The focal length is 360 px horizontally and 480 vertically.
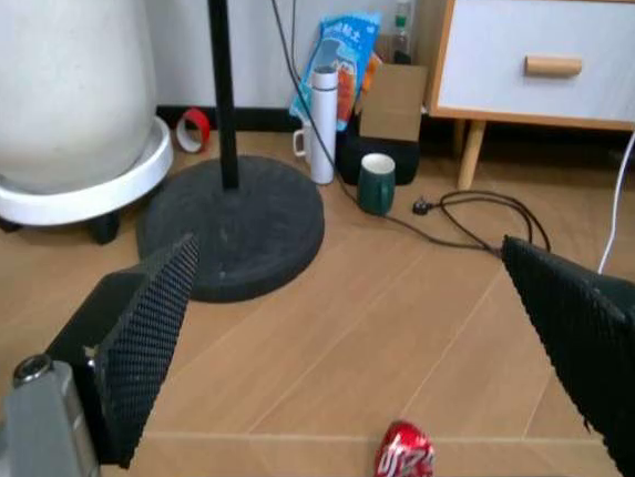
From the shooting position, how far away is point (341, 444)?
1.690 ft

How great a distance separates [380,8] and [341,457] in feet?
3.059

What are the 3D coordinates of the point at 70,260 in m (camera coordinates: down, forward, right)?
(0.035, 0.755, -0.528)

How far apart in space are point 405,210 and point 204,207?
0.482m

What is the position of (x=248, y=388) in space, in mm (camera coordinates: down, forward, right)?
(178, 567, -109)

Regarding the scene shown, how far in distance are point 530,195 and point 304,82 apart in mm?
662

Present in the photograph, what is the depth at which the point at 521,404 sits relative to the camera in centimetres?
56.7

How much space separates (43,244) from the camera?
785 millimetres

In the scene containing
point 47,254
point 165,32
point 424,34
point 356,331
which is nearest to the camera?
point 356,331

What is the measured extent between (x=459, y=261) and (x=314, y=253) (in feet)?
1.040

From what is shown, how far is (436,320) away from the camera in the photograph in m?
0.675

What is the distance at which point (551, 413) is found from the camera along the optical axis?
559 mm

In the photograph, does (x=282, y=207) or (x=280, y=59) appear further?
(x=280, y=59)

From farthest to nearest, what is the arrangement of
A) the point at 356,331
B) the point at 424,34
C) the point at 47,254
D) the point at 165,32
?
the point at 165,32 → the point at 424,34 → the point at 47,254 → the point at 356,331

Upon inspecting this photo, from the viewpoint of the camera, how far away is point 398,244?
81.9 centimetres

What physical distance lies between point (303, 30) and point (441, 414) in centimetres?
88.9

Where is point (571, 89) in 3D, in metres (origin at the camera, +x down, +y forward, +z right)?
(-0.257, 0.828, 0.584)

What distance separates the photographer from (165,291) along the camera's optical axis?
8.0 centimetres

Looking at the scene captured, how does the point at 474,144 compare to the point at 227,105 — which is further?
the point at 474,144

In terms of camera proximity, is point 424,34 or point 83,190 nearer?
point 83,190

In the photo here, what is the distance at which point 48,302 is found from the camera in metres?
0.674

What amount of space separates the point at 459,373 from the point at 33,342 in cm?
73.3

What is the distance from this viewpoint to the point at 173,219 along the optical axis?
764 mm
